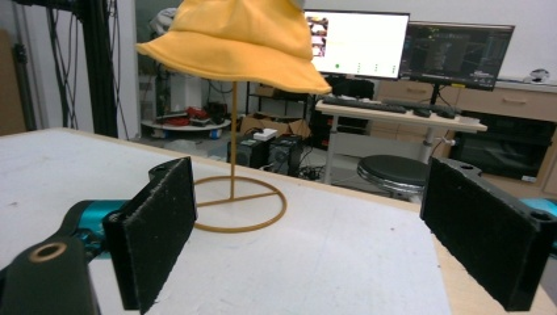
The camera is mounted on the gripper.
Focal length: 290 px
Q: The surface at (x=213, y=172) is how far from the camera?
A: 20 in
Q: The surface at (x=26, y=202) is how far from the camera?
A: 14 in
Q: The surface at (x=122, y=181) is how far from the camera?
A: 17 in
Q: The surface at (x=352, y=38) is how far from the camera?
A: 65 in
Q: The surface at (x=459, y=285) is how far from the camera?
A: 11 in
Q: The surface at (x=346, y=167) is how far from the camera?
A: 89 in
